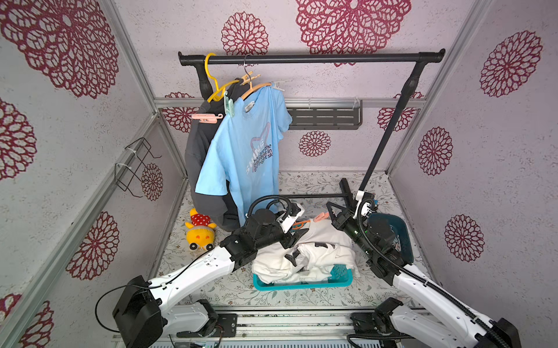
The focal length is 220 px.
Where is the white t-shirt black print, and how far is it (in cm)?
(324, 245), 79.7 cm
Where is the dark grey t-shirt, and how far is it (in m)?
(220, 213), 0.733 m
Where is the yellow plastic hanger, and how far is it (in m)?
(220, 93), 0.621 m
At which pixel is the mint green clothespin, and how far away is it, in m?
(228, 102), 0.498 m
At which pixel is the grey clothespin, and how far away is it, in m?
(277, 85), 0.688 m
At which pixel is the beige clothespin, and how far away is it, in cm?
(245, 79), 69.2 cm
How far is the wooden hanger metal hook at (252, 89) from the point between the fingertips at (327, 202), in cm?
42.2
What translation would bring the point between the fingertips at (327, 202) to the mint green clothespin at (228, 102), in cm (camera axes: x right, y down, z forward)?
-28.3, -24.2, -23.6
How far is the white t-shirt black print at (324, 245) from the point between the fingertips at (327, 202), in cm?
17.1
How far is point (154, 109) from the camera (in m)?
0.946
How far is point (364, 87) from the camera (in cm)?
91.6
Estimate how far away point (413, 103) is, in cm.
95.0
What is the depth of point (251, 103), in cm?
67.8
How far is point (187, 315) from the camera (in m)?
0.561
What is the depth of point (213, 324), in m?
0.665
